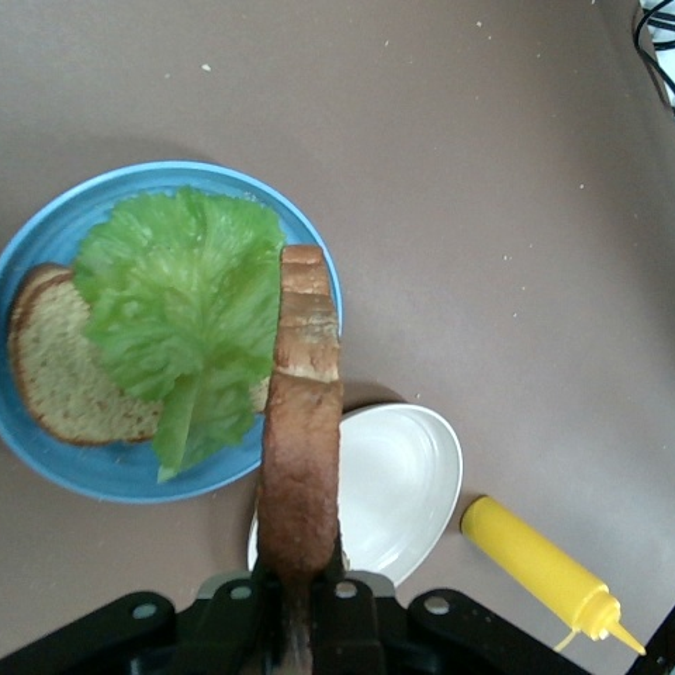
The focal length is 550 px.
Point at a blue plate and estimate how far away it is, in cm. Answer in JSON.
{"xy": [116, 471], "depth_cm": 31.7}
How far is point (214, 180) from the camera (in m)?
0.284
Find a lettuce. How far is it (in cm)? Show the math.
Pixel: (179, 274)
Edges: (140, 196), (254, 419)
Apparent size = sqrt((254 - 140)**2 + (419 - 196)**2) = 250 px
Physical size ~ 12.3 cm
Depth = focal length * physical size / apparent size = 550 * 12.3 / 250 = 27.1 cm
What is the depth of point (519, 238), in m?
0.449
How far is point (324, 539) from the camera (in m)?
0.121
